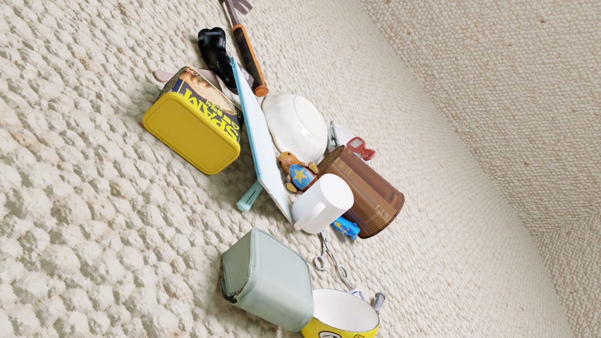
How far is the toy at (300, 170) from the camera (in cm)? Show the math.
Edge pixels: (291, 153), (292, 192)
Actual size across the view ≈ 7.8 cm
Size in the image = √((292 - 291)² + (192 - 153)²) = 39 px
Focal length ≈ 430 px
Depth = focal length × actual size / size in the image = 430 × 7.8 / 39 = 86.0 cm
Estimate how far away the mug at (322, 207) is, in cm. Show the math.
Edge pixels: (293, 226), (346, 183)
Actual size across the view ≈ 12.1 cm
Size in the image = √((346 - 293)² + (226 - 183)²) = 68 px
Depth = focal length × actual size / size in the image = 430 × 12.1 / 68 = 76.5 cm
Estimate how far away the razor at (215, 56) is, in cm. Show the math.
Edge pixels: (216, 27), (229, 89)
Actual size across the view ≈ 11.9 cm
Size in the image = √((229 - 216)² + (89 - 27)²) = 63 px
Depth = focal length × actual size / size in the image = 430 × 11.9 / 63 = 81.2 cm
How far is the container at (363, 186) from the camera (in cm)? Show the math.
Edge pixels: (324, 158), (390, 224)
Actual size across the view ≈ 19.7 cm
Size in the image = √((390 - 324)² + (224 - 158)²) = 93 px
Depth = focal length × actual size / size in the image = 430 × 19.7 / 93 = 91.1 cm
